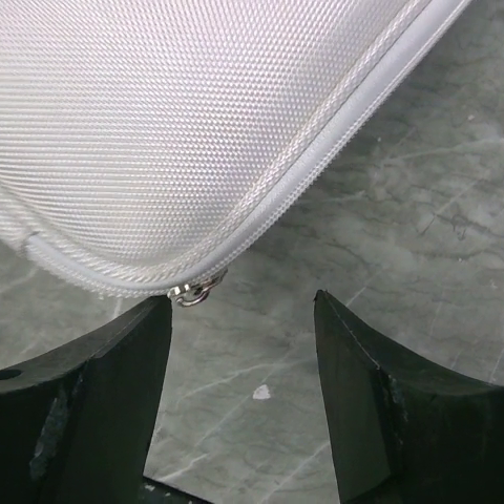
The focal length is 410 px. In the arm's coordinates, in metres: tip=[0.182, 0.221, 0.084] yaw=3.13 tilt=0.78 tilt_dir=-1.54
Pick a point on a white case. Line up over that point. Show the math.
White case: pixel (128, 139)
Spot straight below the gripper: (253, 273)
Error right in the picture ≈ -0.030 m
Error up in the picture ≈ 0.053 m
Picture right, in the arm's axes = (cos(yaw), sin(yaw)) = (cos(3.13), sin(3.13)) = (-1.000, 0.012)
Picture up, in the arm's axes = (-sin(yaw), cos(yaw)) = (-0.012, -1.000)
Move = error right × picture right + error up × picture up = -0.030 × (-1.000, 0.012) + 0.053 × (-0.012, -1.000) = (0.029, -0.053) m
Goal = tip + move = (0.182, 0.221) + (0.029, -0.053) = (0.211, 0.168) m
Length of the move = √(0.029² + (-0.053)²) = 0.060 m
Lined up already (within 0.02 m)? 0.060 ≥ 0.02, so no
